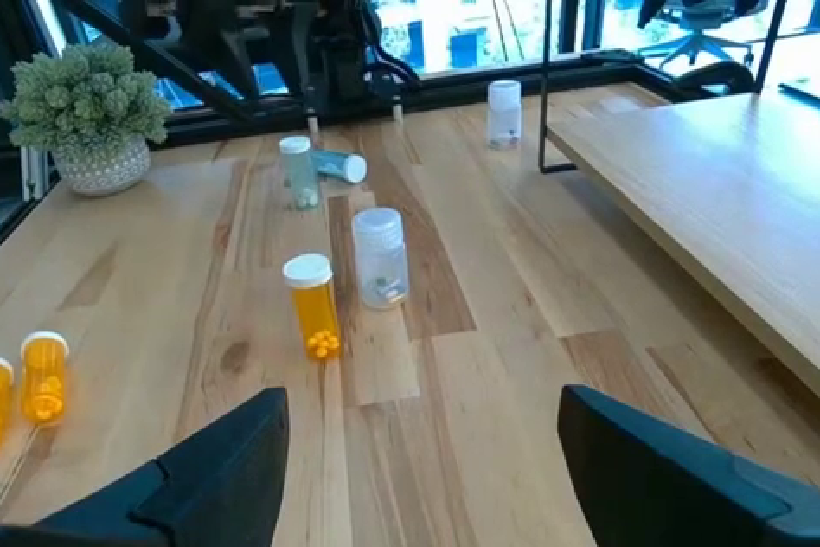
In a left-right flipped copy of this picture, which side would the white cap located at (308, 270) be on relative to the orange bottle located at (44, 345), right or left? Left.
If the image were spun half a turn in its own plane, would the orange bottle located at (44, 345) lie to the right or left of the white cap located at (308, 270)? Right.
